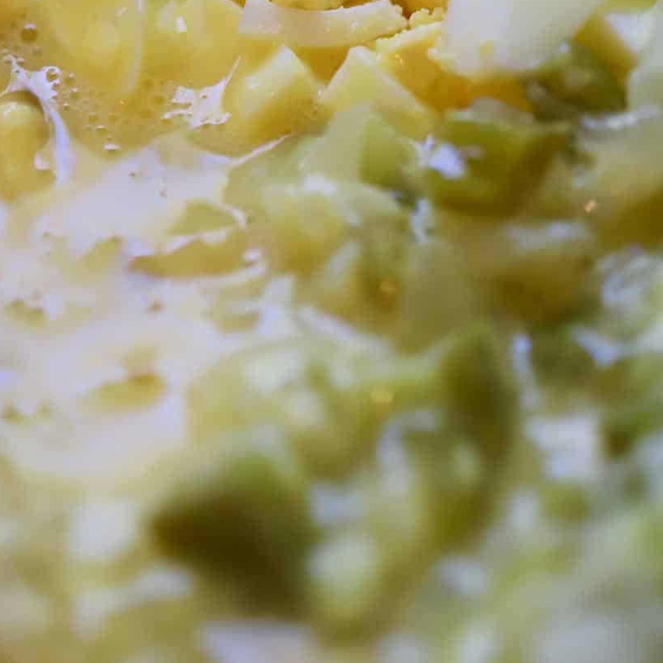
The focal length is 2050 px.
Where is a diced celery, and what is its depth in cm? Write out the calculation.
Position in the image: (244, 512)
Edge pixels: (174, 553), (305, 474)
Apparent size = sqrt((305 - 174)**2 + (553 - 474)**2) = 153 px
True size ~ 1.2 cm
Depth = focal length * true size / apparent size = 2050 * 1.2 / 153 = 16.1 cm
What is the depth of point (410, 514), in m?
0.156
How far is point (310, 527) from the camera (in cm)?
15.7
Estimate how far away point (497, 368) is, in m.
0.165
